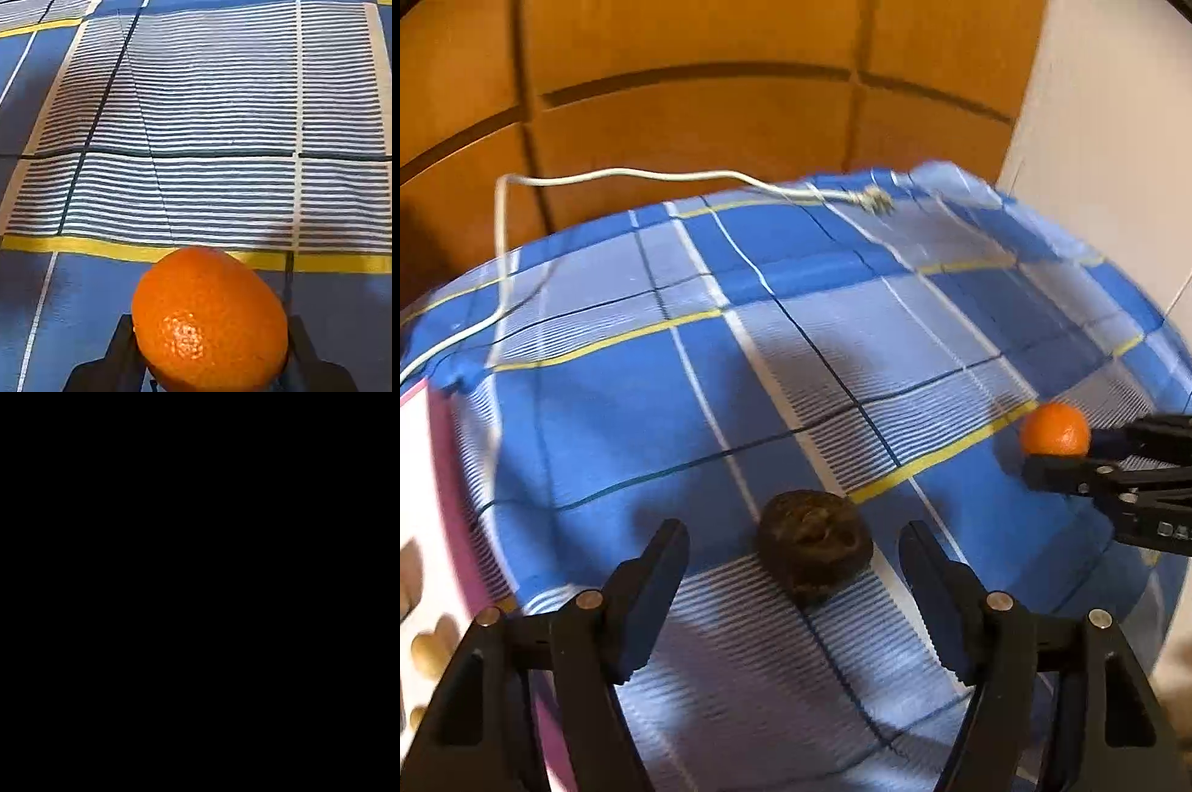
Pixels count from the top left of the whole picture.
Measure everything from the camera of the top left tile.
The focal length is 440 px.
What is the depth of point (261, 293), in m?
0.10
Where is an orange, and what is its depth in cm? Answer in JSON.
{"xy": [210, 325], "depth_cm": 9.3}
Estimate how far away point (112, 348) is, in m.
0.10
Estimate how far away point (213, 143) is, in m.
0.18
